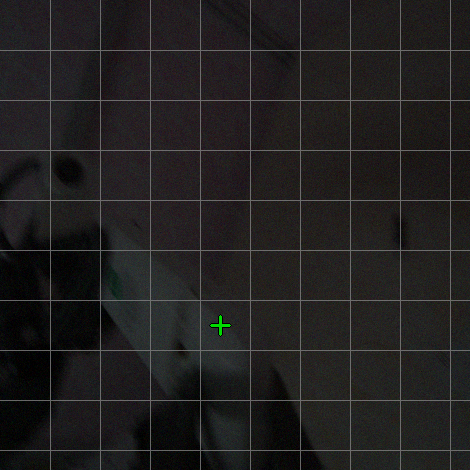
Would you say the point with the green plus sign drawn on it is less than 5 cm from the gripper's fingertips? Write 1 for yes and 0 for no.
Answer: 1
